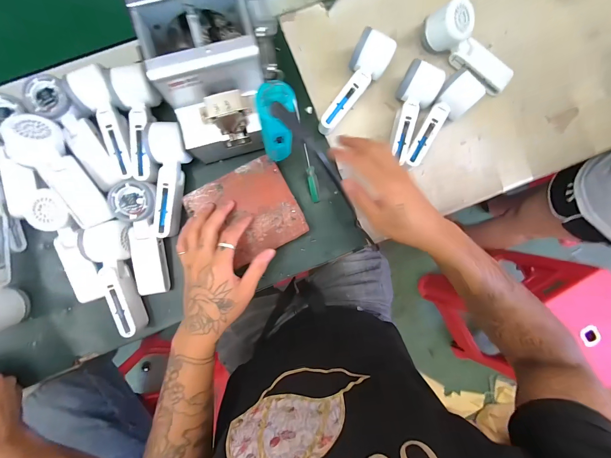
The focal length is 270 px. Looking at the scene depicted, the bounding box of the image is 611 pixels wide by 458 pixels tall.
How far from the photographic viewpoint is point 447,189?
0.456 m

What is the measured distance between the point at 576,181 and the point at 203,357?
0.764 metres

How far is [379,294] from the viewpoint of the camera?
23.50 inches

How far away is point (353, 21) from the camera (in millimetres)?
460

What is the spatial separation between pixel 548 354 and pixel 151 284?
532 mm

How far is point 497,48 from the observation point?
46.8 cm

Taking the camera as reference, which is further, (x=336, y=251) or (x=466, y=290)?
(x=336, y=251)

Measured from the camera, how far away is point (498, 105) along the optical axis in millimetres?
456

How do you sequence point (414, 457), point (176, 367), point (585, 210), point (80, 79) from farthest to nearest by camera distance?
point (585, 210)
point (80, 79)
point (176, 367)
point (414, 457)

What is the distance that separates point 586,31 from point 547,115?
175mm

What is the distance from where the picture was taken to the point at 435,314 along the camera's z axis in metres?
1.181

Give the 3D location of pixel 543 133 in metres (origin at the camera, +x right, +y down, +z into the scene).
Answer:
(0.404, -0.162, 0.461)

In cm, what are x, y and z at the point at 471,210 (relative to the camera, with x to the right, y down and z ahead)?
(74.0, -8.5, 121.2)

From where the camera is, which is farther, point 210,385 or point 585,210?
point 585,210

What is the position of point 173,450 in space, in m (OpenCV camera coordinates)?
(-0.157, 0.263, 0.323)

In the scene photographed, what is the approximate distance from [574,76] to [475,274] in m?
0.442

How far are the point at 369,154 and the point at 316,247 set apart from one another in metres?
0.169

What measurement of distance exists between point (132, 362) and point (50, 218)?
0.732 metres

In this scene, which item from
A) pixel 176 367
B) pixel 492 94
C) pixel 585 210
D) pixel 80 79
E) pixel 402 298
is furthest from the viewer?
pixel 402 298

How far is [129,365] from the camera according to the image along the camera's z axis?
2.932ft

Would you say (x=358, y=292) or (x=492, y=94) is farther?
(x=358, y=292)

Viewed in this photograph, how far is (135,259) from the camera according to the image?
0.400m

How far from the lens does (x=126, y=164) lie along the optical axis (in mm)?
393
